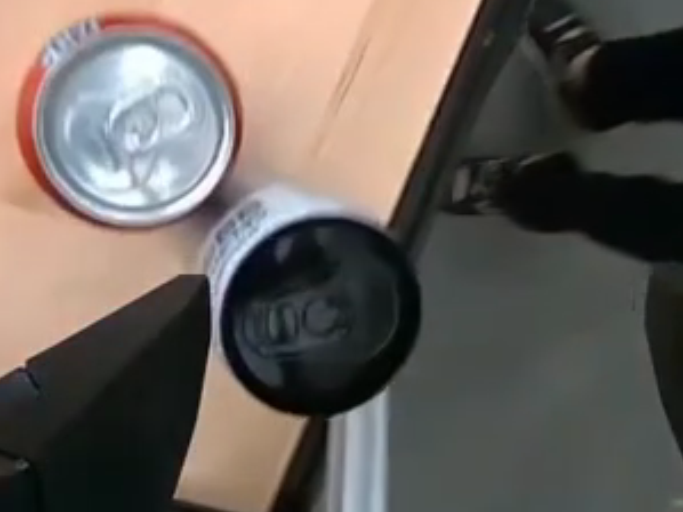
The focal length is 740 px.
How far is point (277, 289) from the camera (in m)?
0.191
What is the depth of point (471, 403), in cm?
129.3
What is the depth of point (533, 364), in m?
1.327
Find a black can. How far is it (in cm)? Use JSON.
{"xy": [316, 312], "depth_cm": 19.6}
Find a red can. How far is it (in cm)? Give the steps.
Position in the image: (131, 124)
Endpoints: (27, 115), (236, 135)
Size in pixels = √((236 − 27)² + (135 − 115)²) = 210 px
True size ≈ 5.7 cm
Distance = focal length × true size / size in pixels = 740 × 5.7 / 210 = 20.1 cm
